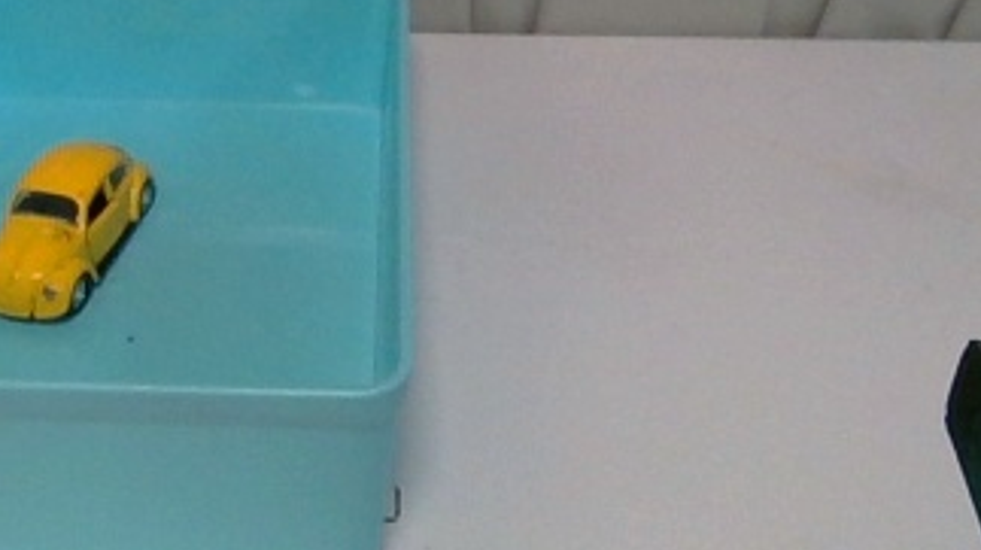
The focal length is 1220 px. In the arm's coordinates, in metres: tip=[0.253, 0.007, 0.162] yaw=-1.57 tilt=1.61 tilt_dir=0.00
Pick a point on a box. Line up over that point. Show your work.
Box: at (129, 496)
Going straight down, the gripper lands: below the picture
Offset right in the picture ≈ -0.063 m
Offset up in the picture ≈ 0.175 m
Picture right, in the arm's axes = (cos(yaw), sin(yaw)) = (cos(-1.57), sin(-1.57)) = (0.001, -1.000)
Picture up, in the arm's axes = (-sin(yaw), cos(yaw)) = (1.000, 0.001)
Move = offset right · picture right + offset up · picture up = -0.063 · (0.001, -1.000) + 0.175 · (1.000, 0.001) = (0.175, 0.063) m
Goal = tip + move = (0.253, 0.007) + (0.175, 0.063) = (0.428, 0.070) m
Distance to move = √(0.175² + 0.063²) = 0.186 m
Lined up before the move (within 0.02 m)? 0.186 ≥ 0.02, so no
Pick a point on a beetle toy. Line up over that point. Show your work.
Beetle toy: at (59, 226)
Going straight down, the gripper lands: below the picture
Offset right in the picture ≈ -0.111 m
Offset up in the picture ≈ 0.317 m
Picture right, in the arm's axes = (cos(yaw), sin(yaw)) = (cos(-1.57), sin(-1.57)) = (0.001, -1.000)
Picture up, in the arm's axes = (-sin(yaw), cos(yaw)) = (1.000, 0.001)
Move = offset right · picture right + offset up · picture up = -0.111 · (0.001, -1.000) + 0.317 · (1.000, 0.001) = (0.317, 0.111) m
Goal = tip + move = (0.253, 0.007) + (0.317, 0.111) = (0.570, 0.118) m
Distance to move = √(0.317² + 0.111²) = 0.336 m
Lined up before the move (within 0.02 m)? 0.336 ≥ 0.02, so no
